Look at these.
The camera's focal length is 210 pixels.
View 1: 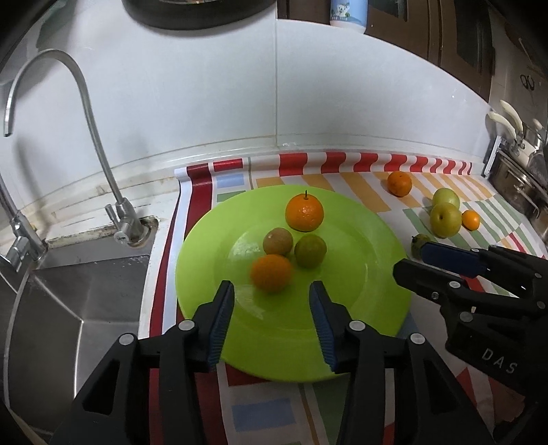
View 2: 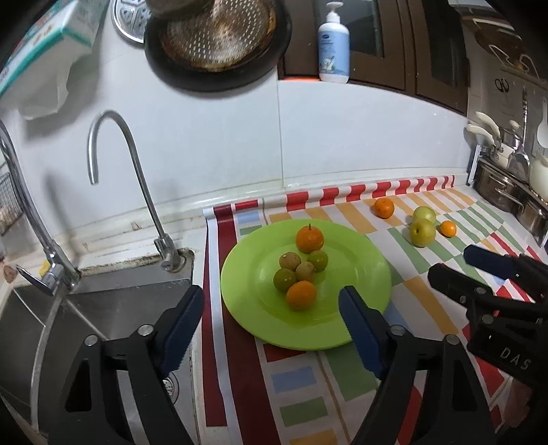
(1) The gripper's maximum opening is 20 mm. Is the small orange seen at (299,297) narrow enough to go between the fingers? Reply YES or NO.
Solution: NO
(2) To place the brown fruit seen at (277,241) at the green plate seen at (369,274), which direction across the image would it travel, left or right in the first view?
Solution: right
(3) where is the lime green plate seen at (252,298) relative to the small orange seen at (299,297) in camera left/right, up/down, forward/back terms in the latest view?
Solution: 53 mm left, 9 mm down and 21 mm forward
